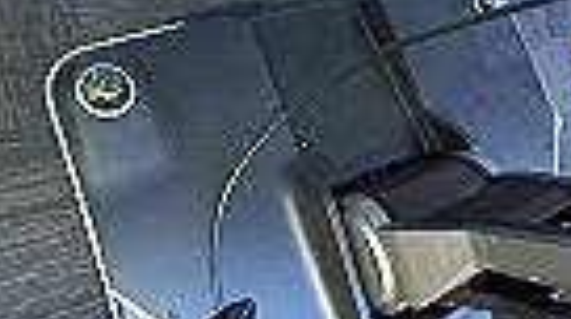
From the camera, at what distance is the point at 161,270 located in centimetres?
37.7

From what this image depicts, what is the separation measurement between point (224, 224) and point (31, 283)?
1.313ft

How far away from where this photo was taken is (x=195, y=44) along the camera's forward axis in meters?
0.430

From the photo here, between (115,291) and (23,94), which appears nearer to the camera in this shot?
(115,291)

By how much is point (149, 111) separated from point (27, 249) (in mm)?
374

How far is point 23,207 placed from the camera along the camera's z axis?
0.597 meters

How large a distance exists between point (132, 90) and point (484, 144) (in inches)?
17.73

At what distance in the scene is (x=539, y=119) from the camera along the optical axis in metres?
0.550

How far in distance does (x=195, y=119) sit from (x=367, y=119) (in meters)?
0.224

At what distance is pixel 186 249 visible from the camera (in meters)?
0.386

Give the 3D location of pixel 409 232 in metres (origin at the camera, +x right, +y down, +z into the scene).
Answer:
(0.103, 0.061, 0.308)

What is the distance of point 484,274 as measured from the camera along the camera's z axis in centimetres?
28.6

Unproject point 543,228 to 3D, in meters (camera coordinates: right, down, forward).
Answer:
(0.165, 0.044, 0.232)

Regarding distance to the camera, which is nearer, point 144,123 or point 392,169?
point 144,123

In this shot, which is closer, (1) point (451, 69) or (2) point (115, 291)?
(2) point (115, 291)

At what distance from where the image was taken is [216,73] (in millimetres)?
429

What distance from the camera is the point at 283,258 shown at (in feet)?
1.322

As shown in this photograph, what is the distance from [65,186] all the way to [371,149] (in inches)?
19.11

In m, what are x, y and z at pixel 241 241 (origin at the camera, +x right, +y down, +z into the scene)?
(-0.046, 0.086, 0.398)

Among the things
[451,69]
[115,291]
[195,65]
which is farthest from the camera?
[451,69]

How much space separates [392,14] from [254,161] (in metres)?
0.286

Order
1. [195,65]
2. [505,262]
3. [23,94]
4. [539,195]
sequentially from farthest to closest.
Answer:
[23,94] → [195,65] → [539,195] → [505,262]

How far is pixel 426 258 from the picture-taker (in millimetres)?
301
